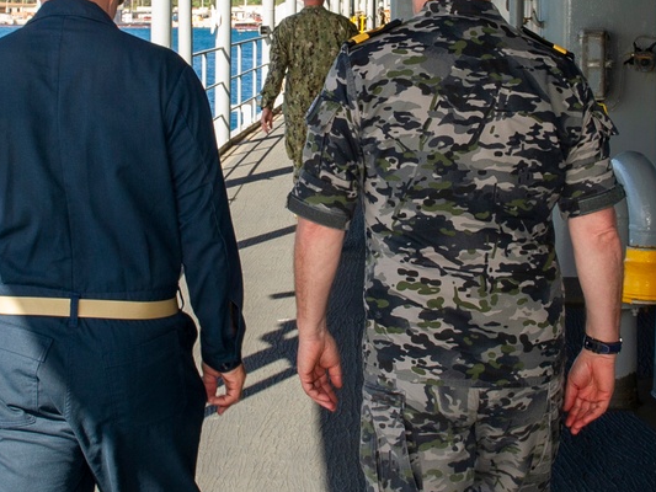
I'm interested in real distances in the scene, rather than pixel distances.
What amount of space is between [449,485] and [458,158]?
633mm

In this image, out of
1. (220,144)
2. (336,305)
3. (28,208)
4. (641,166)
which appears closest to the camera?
(28,208)

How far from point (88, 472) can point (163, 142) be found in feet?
2.22

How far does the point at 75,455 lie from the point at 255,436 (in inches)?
91.2

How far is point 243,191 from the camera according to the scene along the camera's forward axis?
11.7m

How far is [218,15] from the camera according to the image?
16698 mm

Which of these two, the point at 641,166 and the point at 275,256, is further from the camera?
the point at 275,256

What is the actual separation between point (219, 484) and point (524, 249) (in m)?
2.05

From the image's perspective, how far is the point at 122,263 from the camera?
8.48 ft

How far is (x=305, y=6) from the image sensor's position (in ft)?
26.4

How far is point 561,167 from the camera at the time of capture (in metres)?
2.65

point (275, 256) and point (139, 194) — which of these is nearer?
point (139, 194)

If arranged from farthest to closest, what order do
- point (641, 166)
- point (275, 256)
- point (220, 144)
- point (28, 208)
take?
point (220, 144)
point (275, 256)
point (641, 166)
point (28, 208)

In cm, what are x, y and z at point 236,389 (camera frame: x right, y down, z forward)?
(-19, 29, 279)

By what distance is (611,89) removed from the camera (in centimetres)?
662

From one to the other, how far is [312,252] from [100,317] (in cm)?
42

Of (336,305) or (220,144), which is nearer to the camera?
(336,305)

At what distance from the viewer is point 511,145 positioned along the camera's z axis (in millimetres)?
2575

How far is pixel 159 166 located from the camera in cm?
261

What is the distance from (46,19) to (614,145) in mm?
4438

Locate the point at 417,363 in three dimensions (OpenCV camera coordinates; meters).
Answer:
(0.17, 0.22, 2.63)

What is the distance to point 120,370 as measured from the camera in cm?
256

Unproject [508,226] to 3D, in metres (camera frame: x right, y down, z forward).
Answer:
(0.34, -0.04, 2.60)
